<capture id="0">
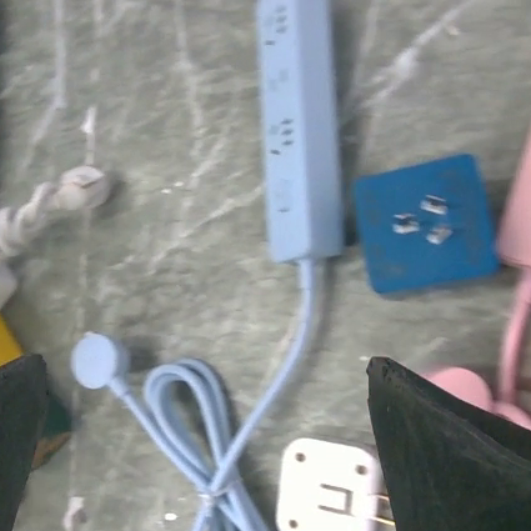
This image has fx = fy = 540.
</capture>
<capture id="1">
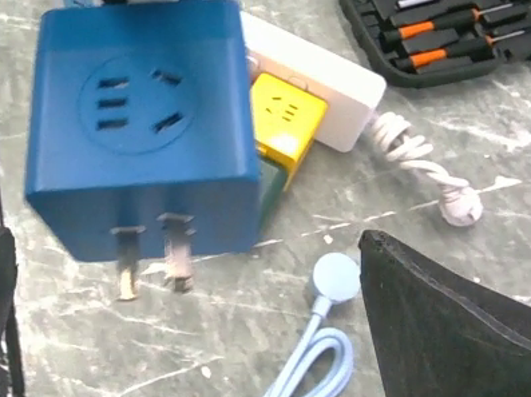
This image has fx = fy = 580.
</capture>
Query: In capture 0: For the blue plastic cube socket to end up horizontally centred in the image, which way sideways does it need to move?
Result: left
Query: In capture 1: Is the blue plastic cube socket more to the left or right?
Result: left
